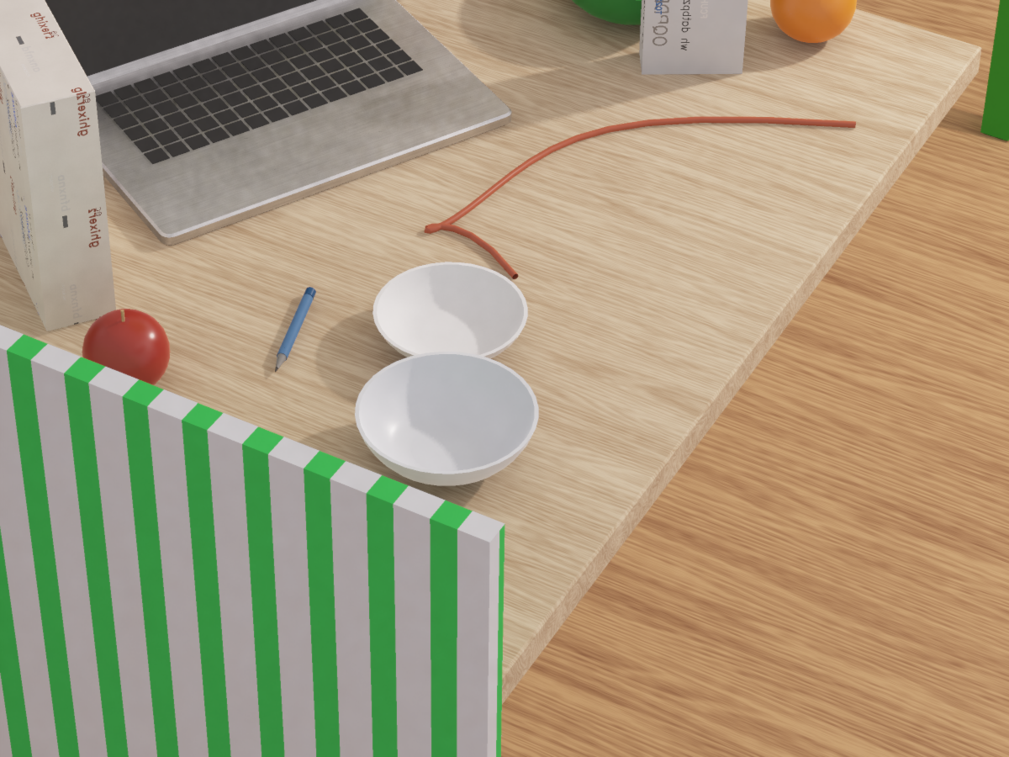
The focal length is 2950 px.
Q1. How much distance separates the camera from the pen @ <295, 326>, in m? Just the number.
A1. 2.32

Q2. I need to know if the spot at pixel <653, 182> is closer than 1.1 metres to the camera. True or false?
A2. false

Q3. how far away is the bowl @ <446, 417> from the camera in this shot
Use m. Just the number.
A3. 2.25

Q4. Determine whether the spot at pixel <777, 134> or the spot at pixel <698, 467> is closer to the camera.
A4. spot at pixel <777, 134>

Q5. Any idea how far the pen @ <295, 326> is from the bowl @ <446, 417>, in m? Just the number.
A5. 0.16

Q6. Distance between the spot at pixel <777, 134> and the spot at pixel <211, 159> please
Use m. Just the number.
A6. 0.48

